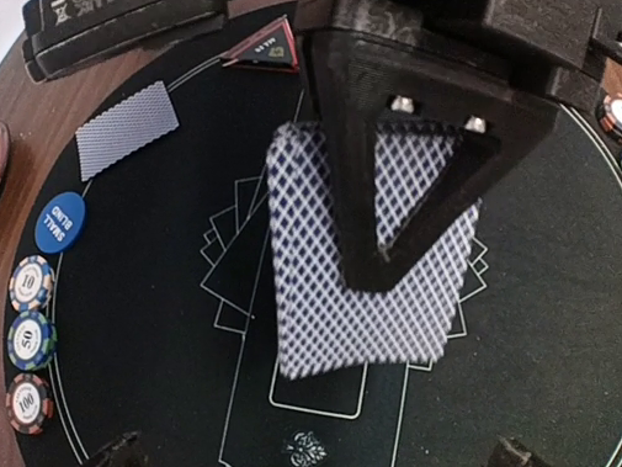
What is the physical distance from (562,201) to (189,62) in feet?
0.98

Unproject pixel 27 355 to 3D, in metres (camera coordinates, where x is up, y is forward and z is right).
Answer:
(-0.076, 0.215, -0.181)

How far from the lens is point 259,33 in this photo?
31.2cm

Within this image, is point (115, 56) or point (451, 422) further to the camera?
point (451, 422)

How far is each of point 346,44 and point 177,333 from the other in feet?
0.61

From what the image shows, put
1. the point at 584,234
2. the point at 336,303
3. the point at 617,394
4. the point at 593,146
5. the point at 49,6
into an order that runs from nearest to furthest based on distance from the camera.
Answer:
the point at 49,6 → the point at 336,303 → the point at 617,394 → the point at 584,234 → the point at 593,146

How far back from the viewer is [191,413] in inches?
7.84

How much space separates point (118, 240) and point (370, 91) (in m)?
0.22

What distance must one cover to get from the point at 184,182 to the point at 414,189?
0.598 ft

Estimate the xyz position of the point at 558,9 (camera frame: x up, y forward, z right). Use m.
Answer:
(0.044, 0.063, 0.048)

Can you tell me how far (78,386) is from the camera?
21.3 cm

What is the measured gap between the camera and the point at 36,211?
0.28 meters

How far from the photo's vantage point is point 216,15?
86 mm

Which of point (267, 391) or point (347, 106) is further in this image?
point (267, 391)

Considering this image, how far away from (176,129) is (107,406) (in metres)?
0.19

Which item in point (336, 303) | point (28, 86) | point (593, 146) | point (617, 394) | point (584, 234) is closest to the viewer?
point (336, 303)

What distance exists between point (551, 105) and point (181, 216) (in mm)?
215

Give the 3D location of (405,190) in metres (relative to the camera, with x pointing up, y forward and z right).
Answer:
(0.013, 0.122, 0.028)

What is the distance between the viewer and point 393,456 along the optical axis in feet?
0.58

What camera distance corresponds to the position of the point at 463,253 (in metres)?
0.14

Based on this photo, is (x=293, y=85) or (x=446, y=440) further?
(x=293, y=85)

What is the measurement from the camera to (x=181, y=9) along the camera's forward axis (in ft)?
0.27

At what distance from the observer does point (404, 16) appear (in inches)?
3.15
